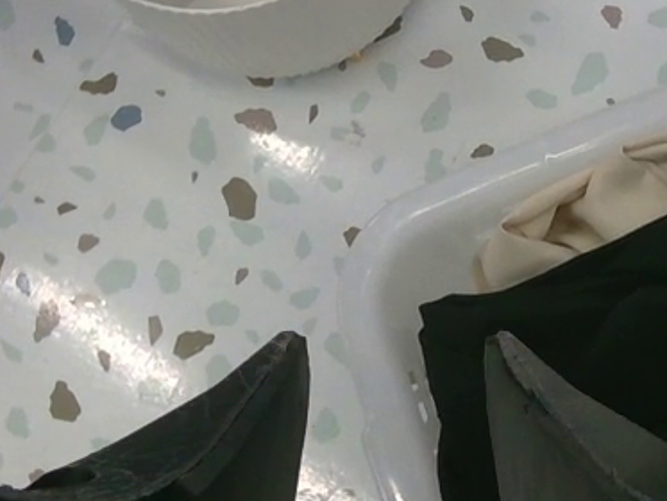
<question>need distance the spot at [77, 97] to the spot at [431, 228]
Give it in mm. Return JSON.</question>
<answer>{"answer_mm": 222}</answer>
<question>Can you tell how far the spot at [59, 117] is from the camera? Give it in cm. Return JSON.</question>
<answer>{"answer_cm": 35.9}</answer>
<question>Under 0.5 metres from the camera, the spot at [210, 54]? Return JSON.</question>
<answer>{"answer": true}</answer>
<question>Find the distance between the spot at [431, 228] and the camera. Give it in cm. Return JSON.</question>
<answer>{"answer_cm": 21.4}</answer>
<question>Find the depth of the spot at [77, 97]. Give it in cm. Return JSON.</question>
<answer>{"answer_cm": 35.8}</answer>
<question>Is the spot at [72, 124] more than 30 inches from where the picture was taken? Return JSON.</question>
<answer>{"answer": false}</answer>
